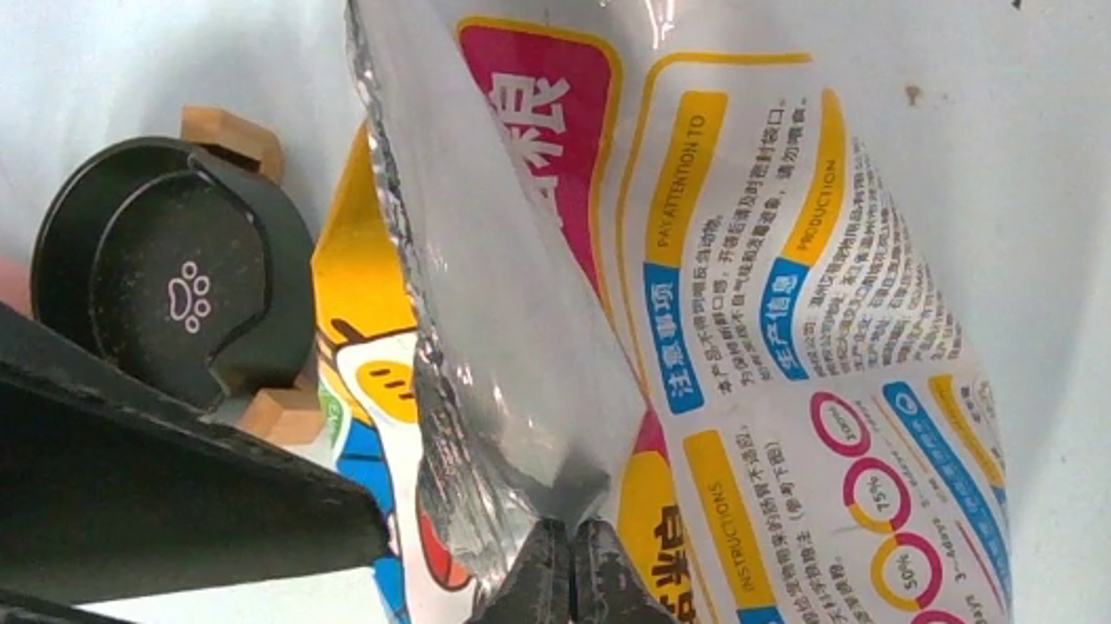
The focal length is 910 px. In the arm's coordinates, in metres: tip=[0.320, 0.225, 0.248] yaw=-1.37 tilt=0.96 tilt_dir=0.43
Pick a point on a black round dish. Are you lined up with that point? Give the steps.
Black round dish: at (171, 258)
Spot straight below the gripper: (752, 497)
Offset right in the picture: about -0.259 m
Offset up in the picture: about 0.110 m
Picture right, in the arm's axes = (cos(yaw), sin(yaw)) = (cos(-1.37), sin(-1.37)) = (0.199, -0.980)
Picture up, in the arm's axes = (-sin(yaw), cos(yaw)) = (0.980, 0.199)
Move = offset right * picture right + offset up * picture up = -0.259 * (0.199, -0.980) + 0.110 * (0.980, 0.199) = (0.056, 0.276) m
Target = tip + move = (0.320, 0.225) + (0.056, 0.276) = (0.376, 0.501) m
Length of the move = sqrt(0.056^2 + 0.276^2) = 0.282 m
Lined up (within 0.02 m)? 0.282 >= 0.02, so no
